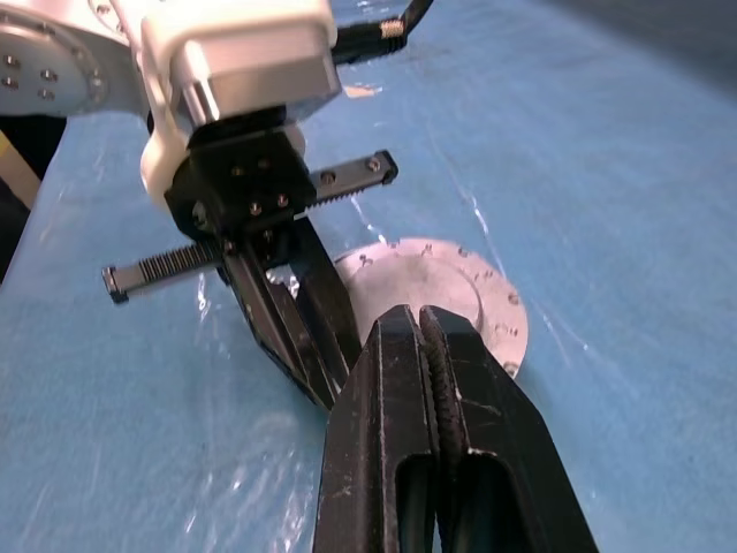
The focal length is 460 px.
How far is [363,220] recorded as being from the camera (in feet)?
0.942

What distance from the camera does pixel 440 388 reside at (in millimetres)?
71

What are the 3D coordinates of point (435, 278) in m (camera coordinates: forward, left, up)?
(0.178, -0.029, 0.001)

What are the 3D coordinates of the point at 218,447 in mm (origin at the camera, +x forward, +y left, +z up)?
(199, 63, -73)

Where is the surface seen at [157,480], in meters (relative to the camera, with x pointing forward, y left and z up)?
(0.192, 0.087, -0.084)

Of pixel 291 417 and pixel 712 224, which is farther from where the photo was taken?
pixel 712 224

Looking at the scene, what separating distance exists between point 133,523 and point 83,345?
4.28 inches

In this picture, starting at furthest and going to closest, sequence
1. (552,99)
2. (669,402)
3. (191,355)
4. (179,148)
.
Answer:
(552,99), (191,355), (669,402), (179,148)

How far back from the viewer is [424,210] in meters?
0.287

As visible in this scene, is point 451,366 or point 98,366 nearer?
point 451,366

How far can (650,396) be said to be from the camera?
19.0 centimetres

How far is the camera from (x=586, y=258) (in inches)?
9.63

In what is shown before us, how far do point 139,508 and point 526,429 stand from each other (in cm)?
18.2

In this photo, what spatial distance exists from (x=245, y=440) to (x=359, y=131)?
10.00 inches

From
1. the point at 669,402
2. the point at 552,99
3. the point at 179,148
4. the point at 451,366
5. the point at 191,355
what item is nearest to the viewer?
the point at 451,366

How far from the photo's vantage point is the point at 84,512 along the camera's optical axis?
187mm

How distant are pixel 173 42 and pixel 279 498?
163 millimetres

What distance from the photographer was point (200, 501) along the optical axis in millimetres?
185

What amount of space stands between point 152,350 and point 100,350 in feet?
0.100

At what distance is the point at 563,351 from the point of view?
20.9cm

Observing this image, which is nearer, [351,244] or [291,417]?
[291,417]

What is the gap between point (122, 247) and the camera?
305 millimetres

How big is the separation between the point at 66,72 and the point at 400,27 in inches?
5.32
